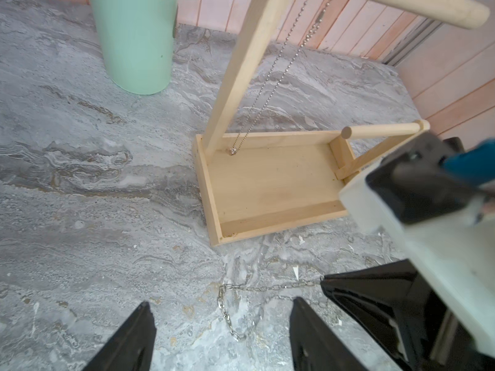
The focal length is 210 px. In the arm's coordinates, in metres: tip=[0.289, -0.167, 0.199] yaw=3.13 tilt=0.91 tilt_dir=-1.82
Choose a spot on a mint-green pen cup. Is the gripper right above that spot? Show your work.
Mint-green pen cup: at (135, 25)
Going straight down, the gripper lands at: (177, 293)
Error right in the picture ≈ -0.085 m
Error up in the picture ≈ 0.273 m
Picture right, in the arm's axes = (cos(yaw), sin(yaw)) = (cos(3.13), sin(3.13)) = (-1.000, 0.012)
Picture up, in the arm's axes = (-sin(yaw), cos(yaw)) = (-0.012, -1.000)
Move = error right * picture right + error up * picture up = -0.085 * (-1.000, 0.012) + 0.273 * (-0.012, -1.000) = (0.082, -0.274) m
New position = tip + move = (0.289, -0.167) + (0.082, -0.274) = (0.371, -0.441) m
Length of the move = sqrt(0.082^2 + (-0.274)^2) = 0.286 m
Lined up (within 0.02 m)? 0.286 >= 0.02, so no
